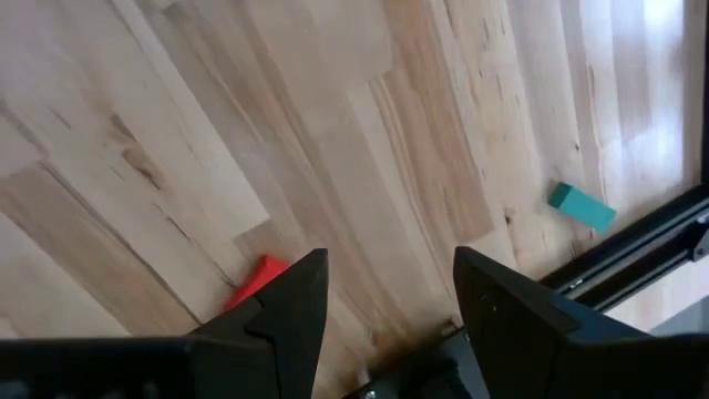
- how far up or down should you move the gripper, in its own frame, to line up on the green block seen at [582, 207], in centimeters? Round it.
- 7 centimeters down
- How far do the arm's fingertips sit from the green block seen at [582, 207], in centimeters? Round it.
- 31 centimeters
